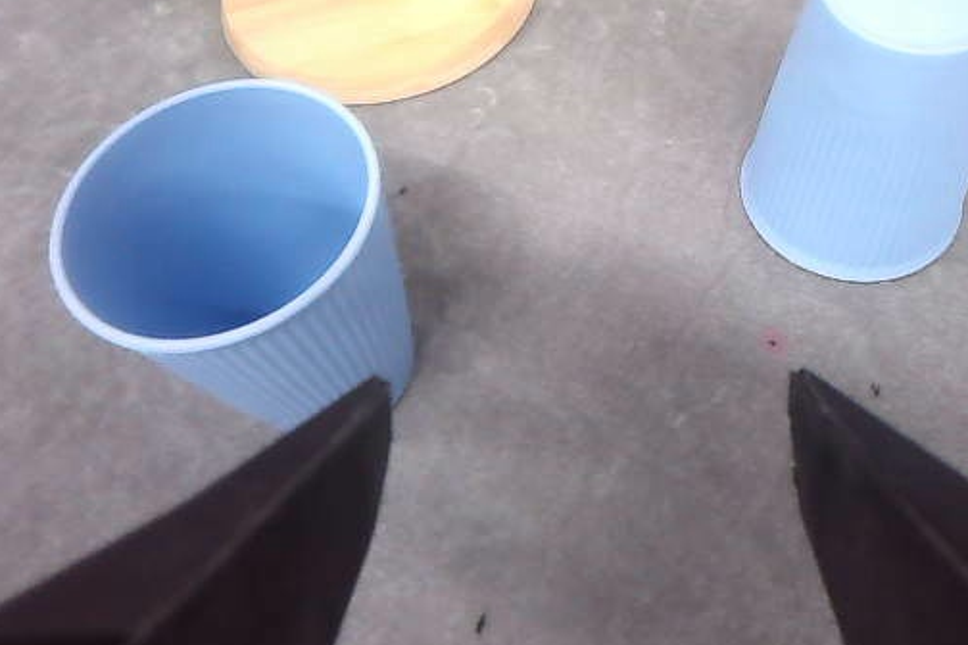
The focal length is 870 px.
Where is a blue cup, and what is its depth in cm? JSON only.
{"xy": [223, 250], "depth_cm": 28.2}
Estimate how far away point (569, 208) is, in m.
0.35
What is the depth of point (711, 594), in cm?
26.4
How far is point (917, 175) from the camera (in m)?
0.28
